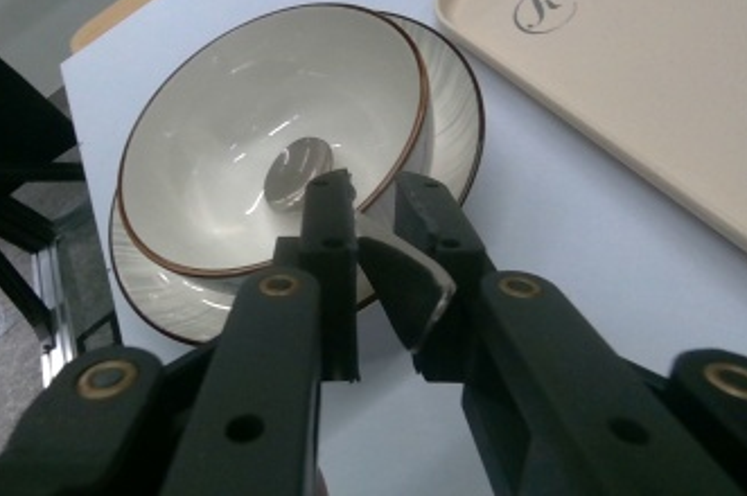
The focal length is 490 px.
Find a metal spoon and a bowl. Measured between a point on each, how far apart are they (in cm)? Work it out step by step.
Metal spoon: pixel (303, 161), depth ~ 20.3 cm
Bowl: pixel (312, 73), depth ~ 20.2 cm
Difference across the image ~ 3.6 cm
Depth difference = 20.3 - 20.2 = 0.1 cm
Distance = sqrt(difference across the image**2 + depth difference**2) = sqrt(3.6**2 + 0.1**2) = 3.6 cm
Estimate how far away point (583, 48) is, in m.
0.227
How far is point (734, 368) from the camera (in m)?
0.063
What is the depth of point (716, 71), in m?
0.197
